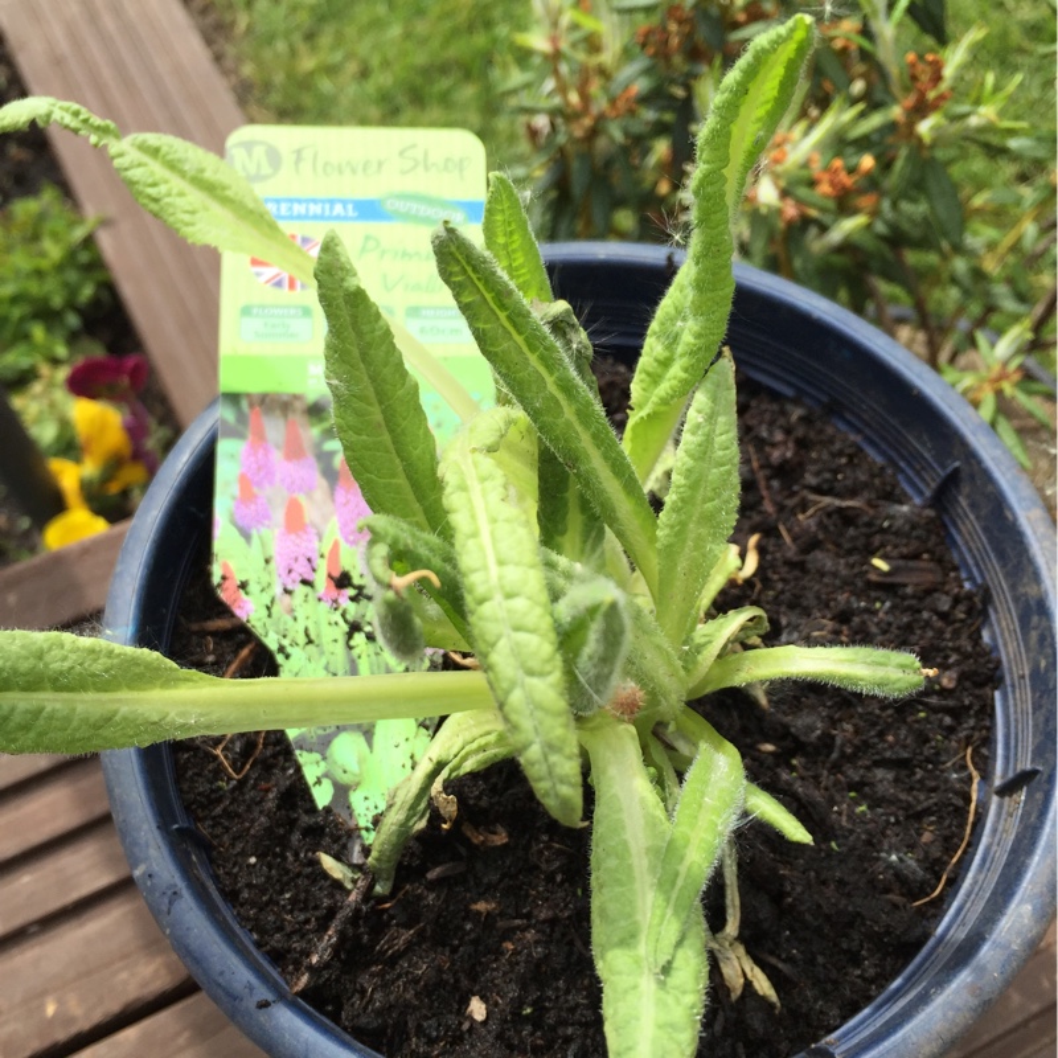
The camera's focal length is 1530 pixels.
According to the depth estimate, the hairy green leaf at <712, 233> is 32.3cm from the camera.
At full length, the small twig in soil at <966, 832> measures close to 3.9cm.
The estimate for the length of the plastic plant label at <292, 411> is 17.5cm.
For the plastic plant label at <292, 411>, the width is 6.9cm.
